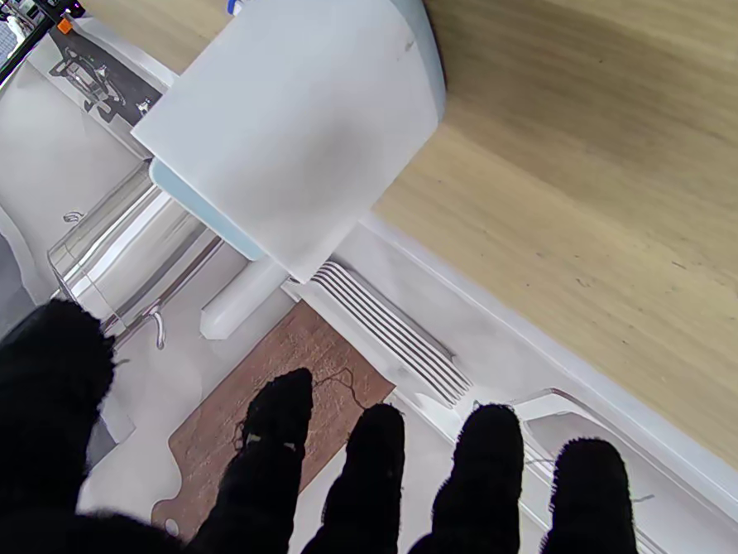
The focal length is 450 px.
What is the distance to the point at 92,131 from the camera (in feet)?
2.495

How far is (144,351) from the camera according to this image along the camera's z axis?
0.560 meters

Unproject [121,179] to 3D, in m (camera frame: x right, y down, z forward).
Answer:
(-0.403, -0.159, 0.699)

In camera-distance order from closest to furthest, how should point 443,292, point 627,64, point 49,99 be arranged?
point 627,64
point 443,292
point 49,99

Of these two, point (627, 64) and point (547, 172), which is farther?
point (547, 172)

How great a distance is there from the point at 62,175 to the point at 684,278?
0.865 m

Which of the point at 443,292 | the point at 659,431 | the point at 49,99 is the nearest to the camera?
the point at 659,431

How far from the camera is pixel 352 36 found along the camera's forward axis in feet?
0.558

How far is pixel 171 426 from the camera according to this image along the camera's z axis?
52.0 centimetres

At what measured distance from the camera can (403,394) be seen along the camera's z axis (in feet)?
1.600

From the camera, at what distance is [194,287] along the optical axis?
0.582 metres

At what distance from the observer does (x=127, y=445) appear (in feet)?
1.702

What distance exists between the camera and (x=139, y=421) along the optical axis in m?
0.527

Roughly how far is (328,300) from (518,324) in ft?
0.675

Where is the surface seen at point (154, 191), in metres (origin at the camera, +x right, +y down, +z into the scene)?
(-0.324, -0.129, 0.655)

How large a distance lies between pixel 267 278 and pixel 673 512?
46.6 centimetres

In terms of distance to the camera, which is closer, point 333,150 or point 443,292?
point 333,150

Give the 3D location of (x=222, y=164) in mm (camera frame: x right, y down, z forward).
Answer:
(-53, -40, 159)

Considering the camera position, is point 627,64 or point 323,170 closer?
point 627,64

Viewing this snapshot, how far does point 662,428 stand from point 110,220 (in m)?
0.719

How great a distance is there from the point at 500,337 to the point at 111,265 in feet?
1.745

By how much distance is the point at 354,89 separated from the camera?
0.173 m

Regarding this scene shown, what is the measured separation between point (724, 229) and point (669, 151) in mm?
38
